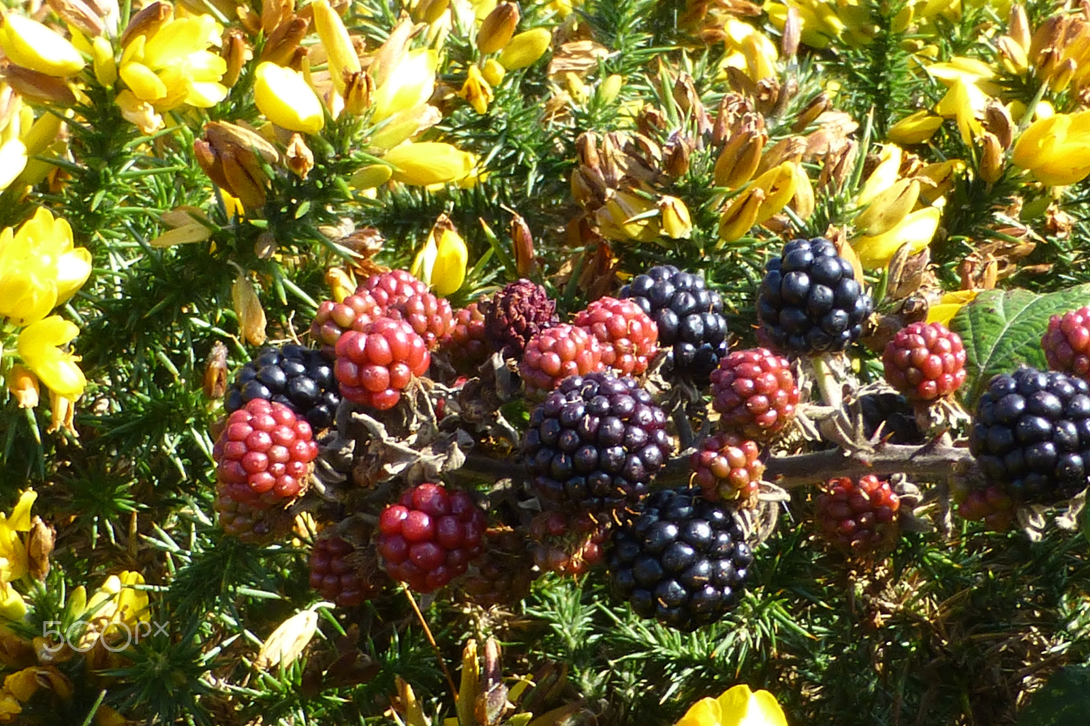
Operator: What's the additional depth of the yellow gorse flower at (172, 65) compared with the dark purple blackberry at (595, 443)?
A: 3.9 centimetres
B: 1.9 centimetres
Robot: A
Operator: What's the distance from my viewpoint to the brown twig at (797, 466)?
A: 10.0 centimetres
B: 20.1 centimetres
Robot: B
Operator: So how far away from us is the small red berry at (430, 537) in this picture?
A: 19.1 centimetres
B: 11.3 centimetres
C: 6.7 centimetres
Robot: A
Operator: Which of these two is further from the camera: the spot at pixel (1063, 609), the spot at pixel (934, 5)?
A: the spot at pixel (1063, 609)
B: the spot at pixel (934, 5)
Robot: B
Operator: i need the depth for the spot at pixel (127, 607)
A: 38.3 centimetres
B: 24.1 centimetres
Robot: B
